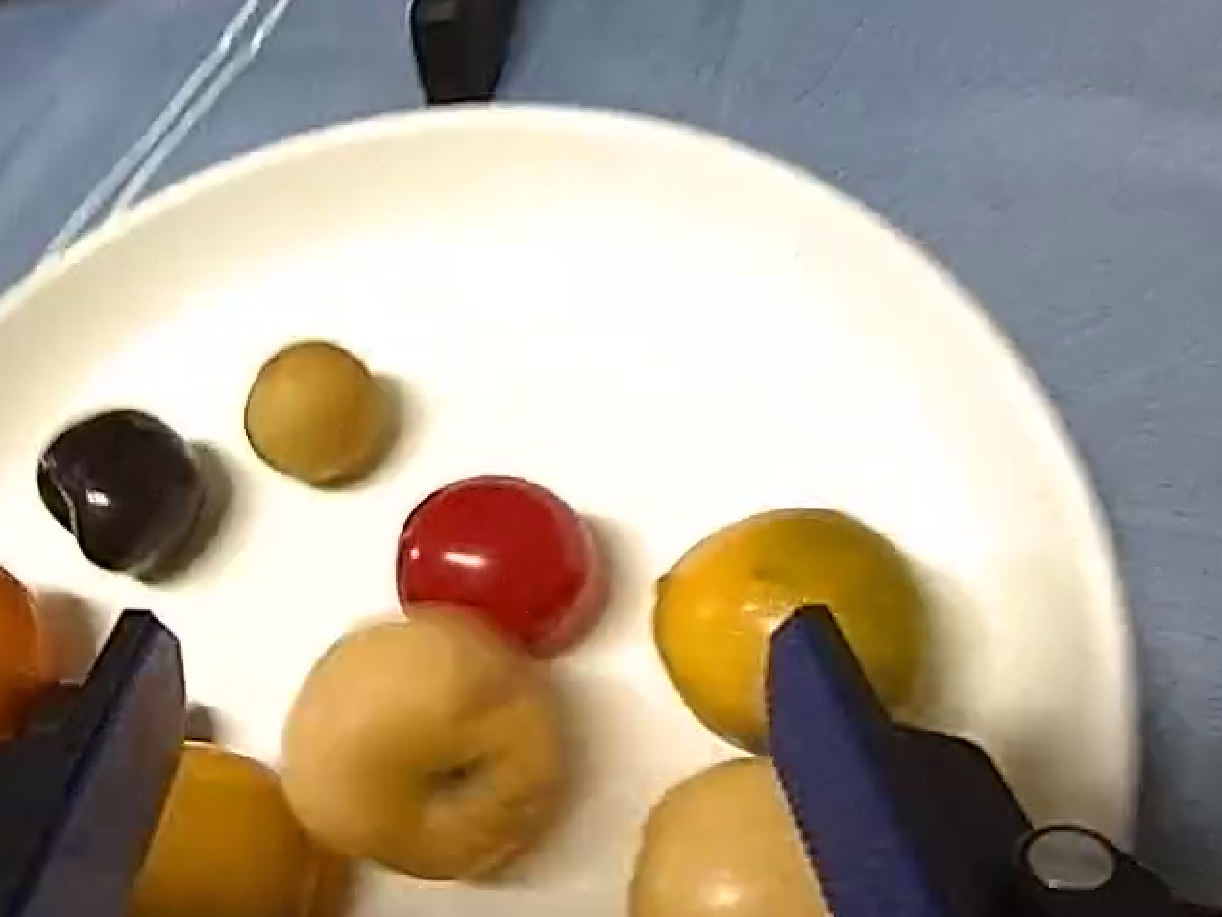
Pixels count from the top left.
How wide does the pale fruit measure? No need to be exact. Roughly 4 cm.
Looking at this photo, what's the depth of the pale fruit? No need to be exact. Roughly 17 cm.
